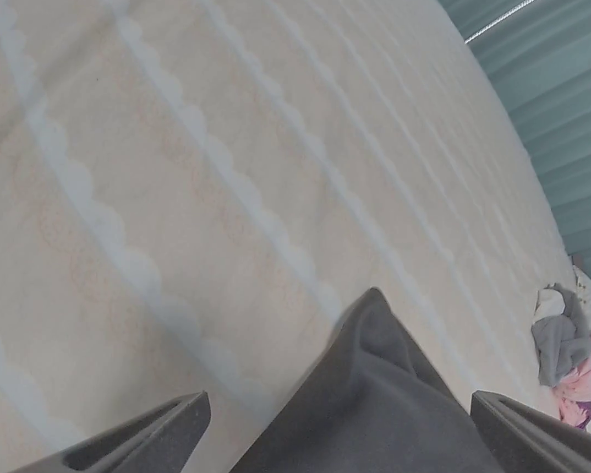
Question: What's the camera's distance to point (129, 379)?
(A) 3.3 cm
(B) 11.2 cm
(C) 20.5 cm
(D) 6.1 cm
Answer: B

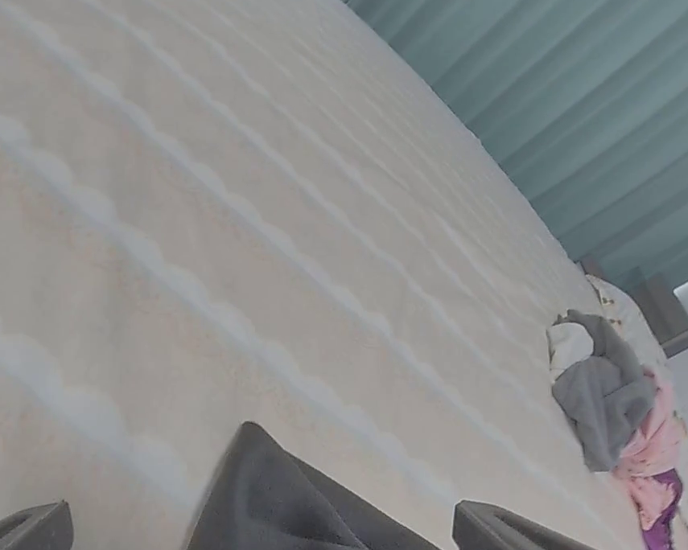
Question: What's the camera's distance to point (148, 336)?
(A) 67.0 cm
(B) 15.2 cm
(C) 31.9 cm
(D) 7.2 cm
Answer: B

